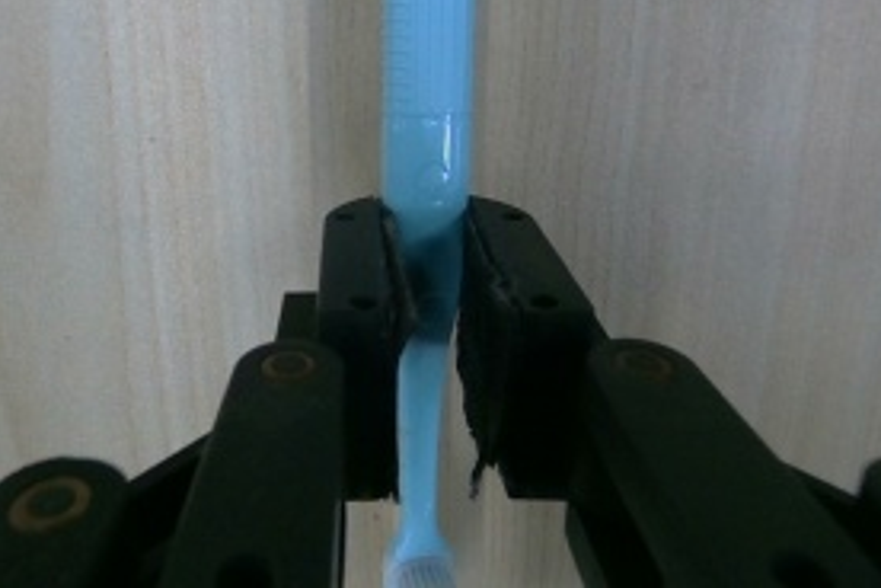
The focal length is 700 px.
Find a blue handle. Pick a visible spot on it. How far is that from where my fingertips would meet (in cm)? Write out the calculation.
Where the fingertips would meet: pixel (426, 250), depth ≈ 11.4 cm
Blue handle: pixel (432, 14), depth ≈ 8.6 cm
Forward = object depth − fingertip depth = 8.6 − 11.4 = -2.8 cm
Right of the fingertips ≈ -0.2 cm
Down from the fingertips ≈ -3.1 cm
Total distance = √(forward² + right² + down²) = √((-2.8)² + (-0.2)² + (-3.1)²) = 4.2 cm
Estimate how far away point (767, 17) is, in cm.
11.4
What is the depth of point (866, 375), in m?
0.133
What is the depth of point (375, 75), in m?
0.116
